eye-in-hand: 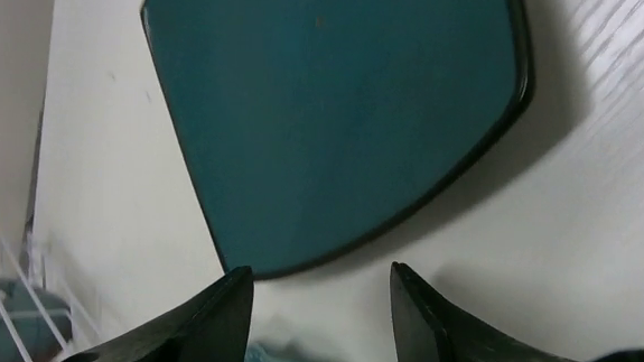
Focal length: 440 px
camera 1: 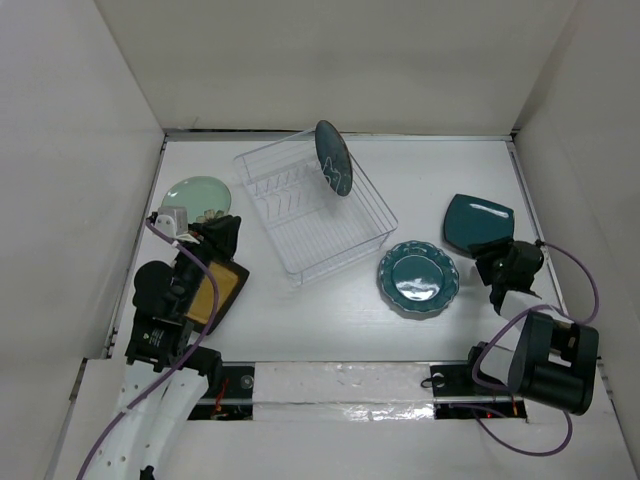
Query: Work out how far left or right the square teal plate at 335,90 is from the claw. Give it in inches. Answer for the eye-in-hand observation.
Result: 0.2 inches to the right
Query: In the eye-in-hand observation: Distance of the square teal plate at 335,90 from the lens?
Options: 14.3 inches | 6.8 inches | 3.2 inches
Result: 6.8 inches
